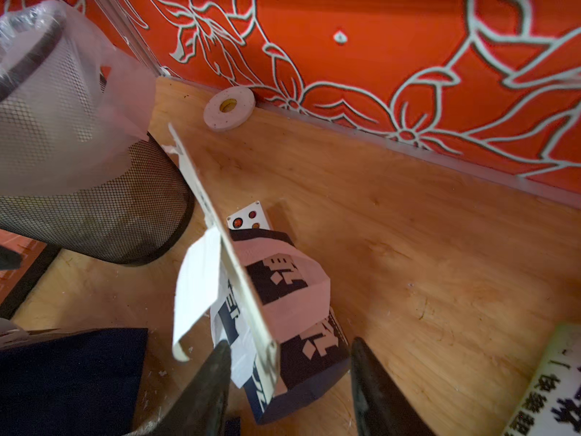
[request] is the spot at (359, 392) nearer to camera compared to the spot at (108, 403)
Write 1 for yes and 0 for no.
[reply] 1
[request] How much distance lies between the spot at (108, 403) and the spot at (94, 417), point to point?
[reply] 1.6 centimetres.
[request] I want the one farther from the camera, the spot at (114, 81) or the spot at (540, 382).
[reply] The spot at (114, 81).
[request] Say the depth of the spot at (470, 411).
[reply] 23.9 centimetres.
